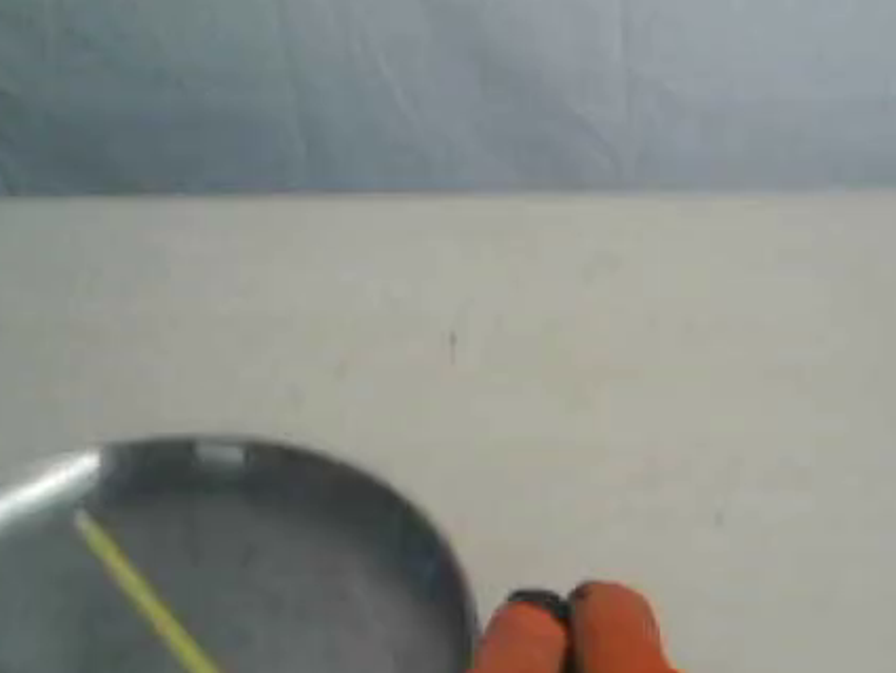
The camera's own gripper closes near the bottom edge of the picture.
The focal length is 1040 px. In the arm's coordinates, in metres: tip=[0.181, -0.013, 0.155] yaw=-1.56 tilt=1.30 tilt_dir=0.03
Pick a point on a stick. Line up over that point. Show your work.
Stick: at (186, 657)
Going straight down, the gripper lands: below the image
Error right in the image: about -0.136 m
Error up in the image: about 0.154 m
Image right, in the arm's axes = (cos(yaw), sin(yaw)) = (cos(-1.56), sin(-1.56)) = (0.011, -1.000)
Image up, in the arm's axes = (-sin(yaw), cos(yaw)) = (1.000, 0.011)
Move = error right * image right + error up * image up = -0.136 * (0.011, -1.000) + 0.154 * (1.000, 0.011) = (0.153, 0.138) m
Target = tip + move = (0.181, -0.013) + (0.153, 0.138) = (0.334, 0.125) m
Distance to move = sqrt(0.153^2 + 0.138^2) = 0.206 m
Lined up to begin with (within 0.02 m)? 0.206 >= 0.02, so no
